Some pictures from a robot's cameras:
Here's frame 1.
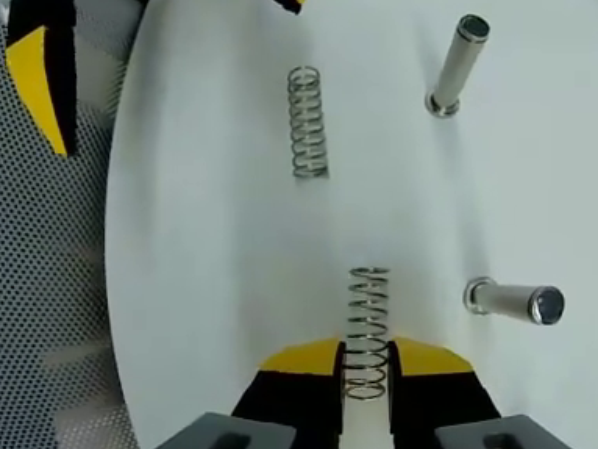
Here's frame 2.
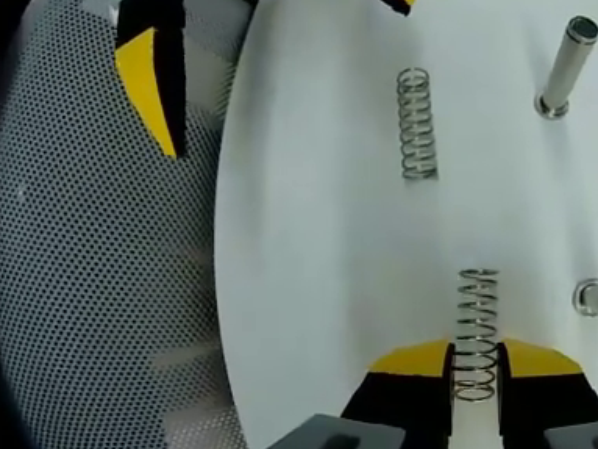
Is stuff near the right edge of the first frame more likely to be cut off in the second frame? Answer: Yes
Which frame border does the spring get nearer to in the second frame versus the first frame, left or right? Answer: Right
